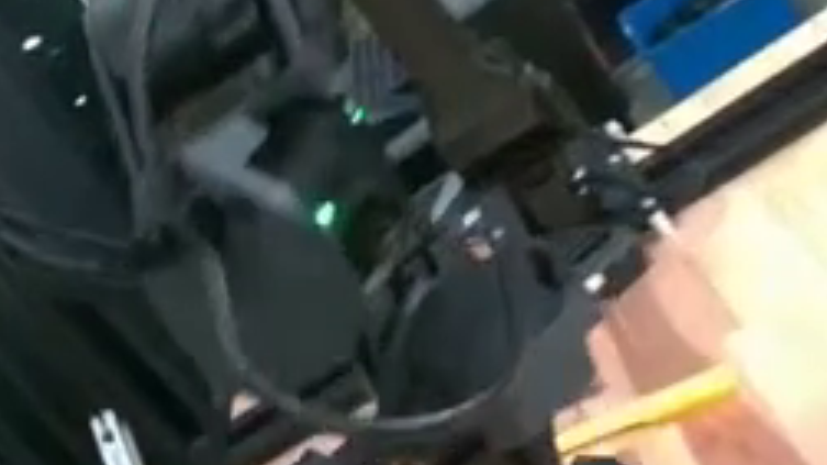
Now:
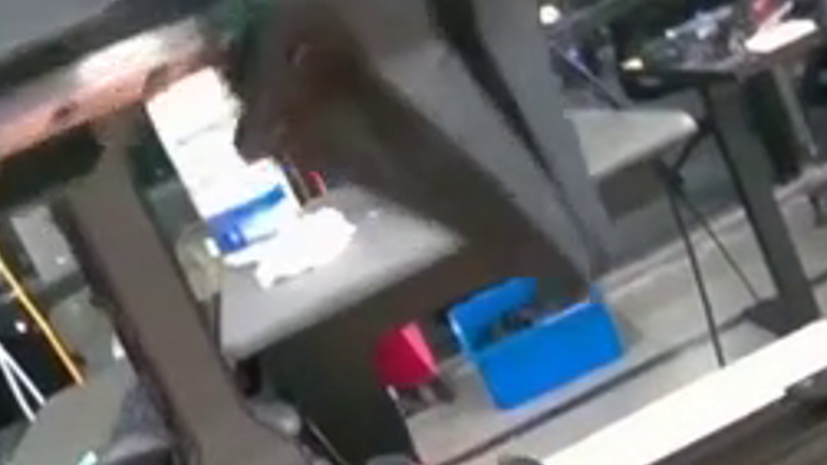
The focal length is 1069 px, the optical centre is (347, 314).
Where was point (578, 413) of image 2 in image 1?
hidden
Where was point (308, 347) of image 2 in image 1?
[514, 2]
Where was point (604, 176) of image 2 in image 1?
out of view
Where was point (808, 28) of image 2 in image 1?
out of view
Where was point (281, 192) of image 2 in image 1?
out of view
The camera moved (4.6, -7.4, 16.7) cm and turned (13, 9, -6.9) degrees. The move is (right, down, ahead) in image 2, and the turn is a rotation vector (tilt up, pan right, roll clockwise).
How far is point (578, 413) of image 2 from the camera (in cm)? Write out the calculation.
Match in image 1: hidden, so can't triangulate
Depth: about 287.6 cm
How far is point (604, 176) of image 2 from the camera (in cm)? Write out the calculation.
Match in image 1: out of view, so can't triangulate
Depth: about 91.1 cm
